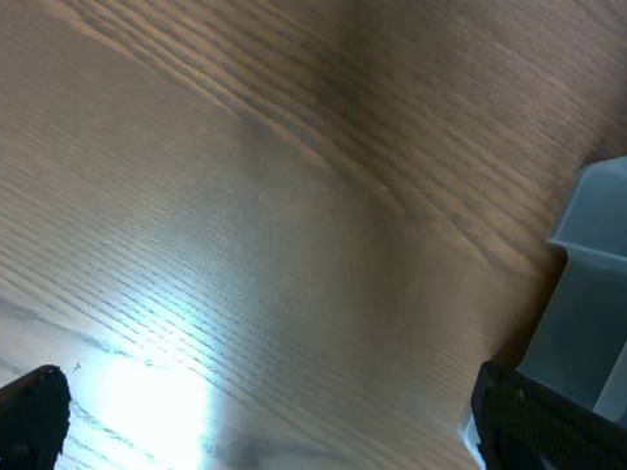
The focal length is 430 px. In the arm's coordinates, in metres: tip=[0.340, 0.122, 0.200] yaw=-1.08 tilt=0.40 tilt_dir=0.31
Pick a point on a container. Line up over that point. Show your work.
Container: at (625, 287)
Going straight down, the gripper lands at: (237, 263)
Offset right in the image: about 0.238 m
Offset up in the image: about -0.008 m
Image right, in the arm's axes = (cos(yaw), sin(yaw)) = (cos(-1.08), sin(-1.08)) = (0.471, -0.882)
Image up, in the arm's axes = (-sin(yaw), cos(yaw)) = (0.882, 0.471)
Move = offset right * image right + offset up * image up = 0.238 * (0.471, -0.882) + (-0.008) * (0.882, 0.471) = (0.105, -0.214) m
Goal = tip + move = (0.340, 0.122) + (0.105, -0.214) = (0.445, -0.092) m
Distance to move = sqrt(0.105^2 + (-0.214)^2) = 0.238 m
Already lined up (within 0.02 m)? 0.238 >= 0.02, so no
